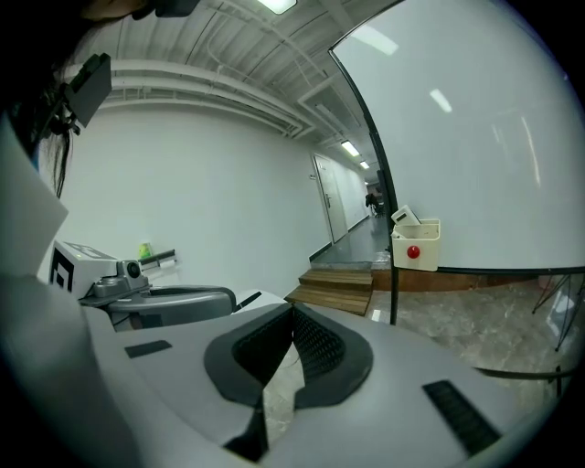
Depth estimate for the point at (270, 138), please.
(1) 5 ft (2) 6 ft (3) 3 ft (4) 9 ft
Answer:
2
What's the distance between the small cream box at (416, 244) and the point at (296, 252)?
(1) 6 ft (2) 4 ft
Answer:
1
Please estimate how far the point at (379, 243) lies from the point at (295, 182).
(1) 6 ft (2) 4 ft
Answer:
1
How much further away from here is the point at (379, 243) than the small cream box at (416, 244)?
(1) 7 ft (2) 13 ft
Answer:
1
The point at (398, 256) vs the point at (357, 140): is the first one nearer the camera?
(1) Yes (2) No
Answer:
1
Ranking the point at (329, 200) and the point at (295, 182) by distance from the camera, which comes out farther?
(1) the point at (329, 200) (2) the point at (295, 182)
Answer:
1
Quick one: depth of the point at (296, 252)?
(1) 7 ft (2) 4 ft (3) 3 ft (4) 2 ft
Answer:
1
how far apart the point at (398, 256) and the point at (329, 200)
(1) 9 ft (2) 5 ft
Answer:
1
